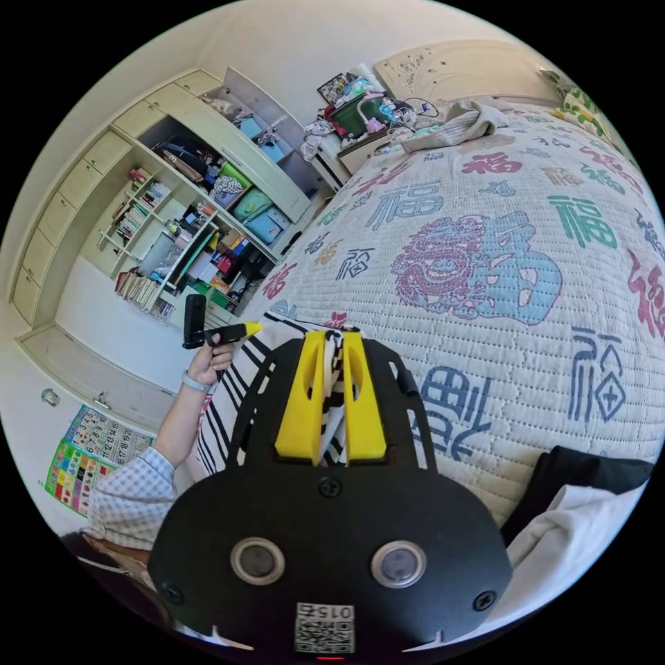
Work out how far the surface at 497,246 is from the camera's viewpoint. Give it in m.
0.144 m
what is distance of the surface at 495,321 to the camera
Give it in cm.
12.4 cm
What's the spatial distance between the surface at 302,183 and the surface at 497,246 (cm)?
272.1 cm
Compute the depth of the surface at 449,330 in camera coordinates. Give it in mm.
149 mm
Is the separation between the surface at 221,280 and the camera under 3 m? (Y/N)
Y
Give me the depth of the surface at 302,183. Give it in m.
2.034 m
